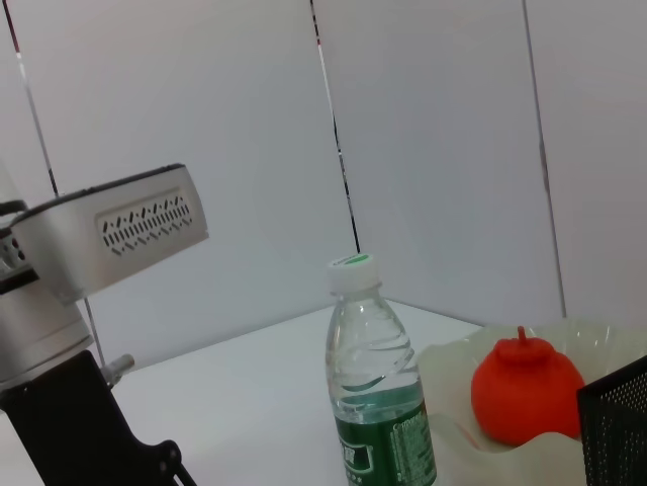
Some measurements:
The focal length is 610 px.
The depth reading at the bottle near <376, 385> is 37.0 centimetres.
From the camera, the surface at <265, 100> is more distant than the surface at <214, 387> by 17.5 centimetres.
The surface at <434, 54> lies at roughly 68.7 centimetres from the camera.
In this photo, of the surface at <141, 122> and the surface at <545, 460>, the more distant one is the surface at <141, 122>.
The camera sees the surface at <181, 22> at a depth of 82.8 centimetres.
